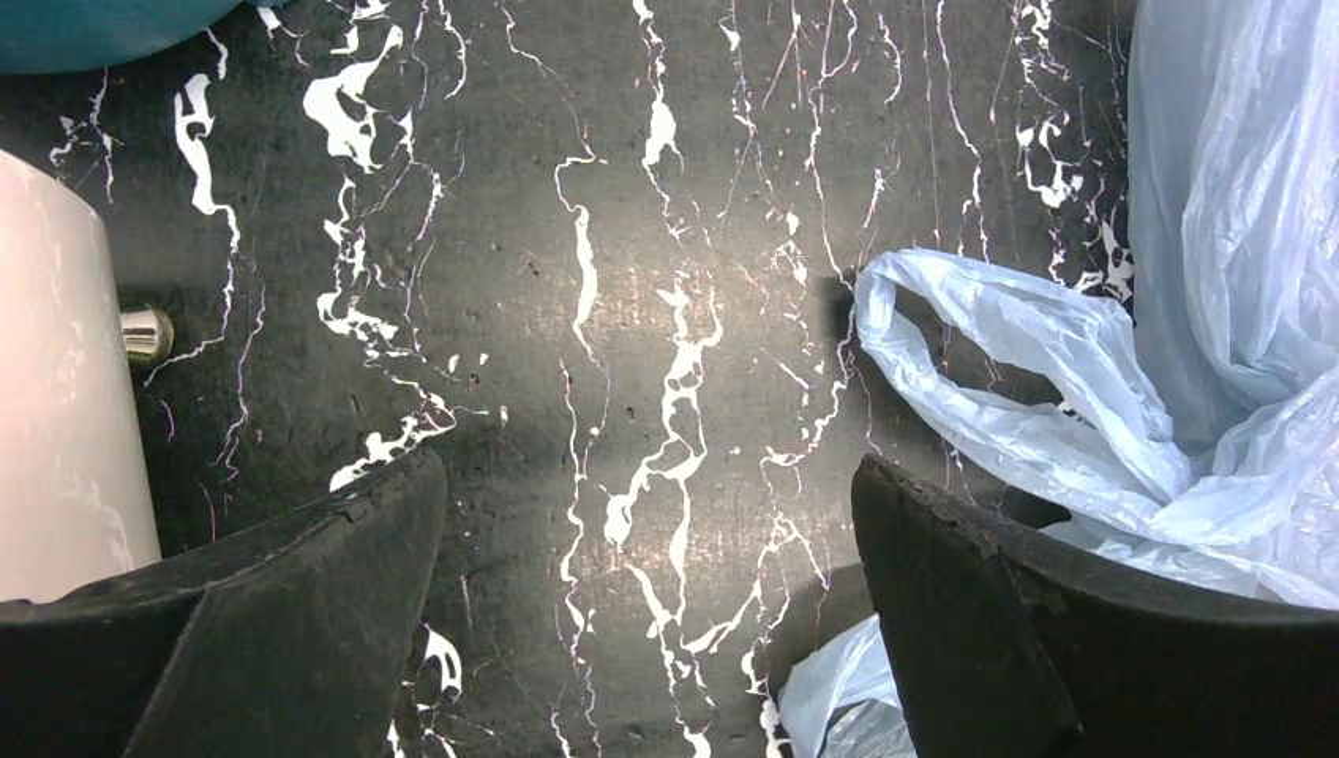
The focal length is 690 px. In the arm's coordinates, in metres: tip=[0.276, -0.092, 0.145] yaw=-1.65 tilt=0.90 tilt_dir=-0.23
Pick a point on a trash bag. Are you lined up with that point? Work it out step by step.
Trash bag: at (1188, 466)
Going straight down, the gripper lands at: (588, 430)
Error right in the picture ≈ 0.212 m
Error up in the picture ≈ -0.010 m
Picture right, in the arm's axes = (cos(yaw), sin(yaw)) = (cos(-1.65), sin(-1.65)) = (-0.079, -0.997)
Picture up, in the arm's axes = (-sin(yaw), cos(yaw)) = (0.997, -0.079)
Move = error right · picture right + error up · picture up = 0.212 · (-0.079, -0.997) + (-0.010) · (0.997, -0.079) = (-0.027, -0.211) m
New position = tip + move = (0.276, -0.092) + (-0.027, -0.211) = (0.249, -0.303) m
Distance to move = √((-0.027)² + (-0.211)²) = 0.213 m
Lined up (within 0.02 m)? 0.213 ≥ 0.02, so no
